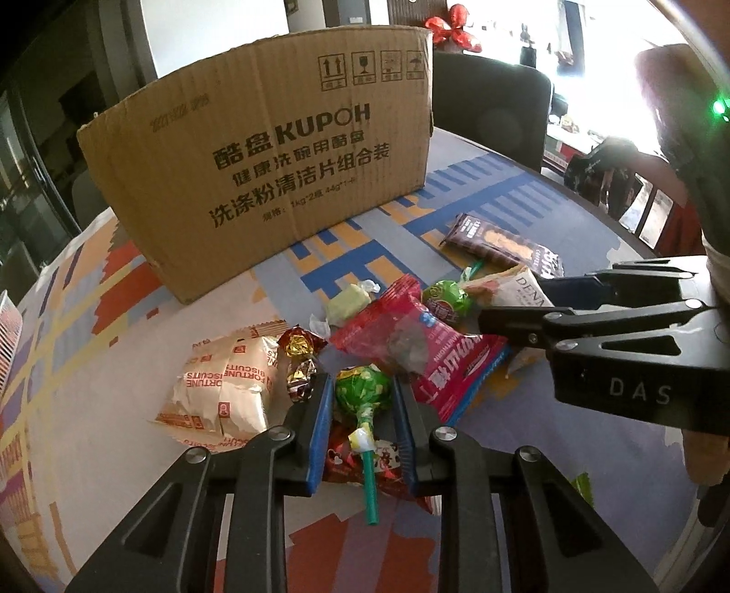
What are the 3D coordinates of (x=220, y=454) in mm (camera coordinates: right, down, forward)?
(-43, 44, 69)

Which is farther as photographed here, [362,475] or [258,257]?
[258,257]

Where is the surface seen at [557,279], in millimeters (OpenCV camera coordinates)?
(109, -17, 128)

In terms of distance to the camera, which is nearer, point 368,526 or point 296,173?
point 368,526

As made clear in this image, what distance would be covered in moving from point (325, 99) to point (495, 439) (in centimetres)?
20.4

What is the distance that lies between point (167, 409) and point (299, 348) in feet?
0.241

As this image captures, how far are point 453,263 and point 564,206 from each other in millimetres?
166

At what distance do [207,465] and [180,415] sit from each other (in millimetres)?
52

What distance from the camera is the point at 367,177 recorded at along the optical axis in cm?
19.2

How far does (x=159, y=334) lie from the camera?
0.167m

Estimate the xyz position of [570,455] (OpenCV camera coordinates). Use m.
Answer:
(0.107, 0.074, 0.099)

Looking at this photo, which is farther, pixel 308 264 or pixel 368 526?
pixel 308 264

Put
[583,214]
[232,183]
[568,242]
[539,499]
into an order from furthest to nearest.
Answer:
[583,214]
[568,242]
[232,183]
[539,499]

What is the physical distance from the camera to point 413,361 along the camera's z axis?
11.3 cm

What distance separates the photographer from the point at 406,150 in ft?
0.626

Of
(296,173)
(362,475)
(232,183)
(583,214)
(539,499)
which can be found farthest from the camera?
(583,214)

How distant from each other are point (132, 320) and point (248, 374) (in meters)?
0.160

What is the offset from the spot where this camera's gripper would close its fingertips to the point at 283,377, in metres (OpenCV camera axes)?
(-0.039, -0.001, 0.005)

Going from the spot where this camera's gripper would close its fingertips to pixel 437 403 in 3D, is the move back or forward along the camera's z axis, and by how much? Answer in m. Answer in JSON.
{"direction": "back", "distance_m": 0.026}

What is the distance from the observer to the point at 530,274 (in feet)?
0.425

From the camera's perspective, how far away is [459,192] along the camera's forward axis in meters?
0.232

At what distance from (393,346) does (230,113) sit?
14.4 cm

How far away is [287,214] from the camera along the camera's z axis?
0.584 ft

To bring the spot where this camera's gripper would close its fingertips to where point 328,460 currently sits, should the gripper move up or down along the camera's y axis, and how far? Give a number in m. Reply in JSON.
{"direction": "down", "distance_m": 0.026}

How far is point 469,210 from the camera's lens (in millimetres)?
214

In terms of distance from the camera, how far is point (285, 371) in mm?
135

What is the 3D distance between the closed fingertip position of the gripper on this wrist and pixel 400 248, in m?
0.103
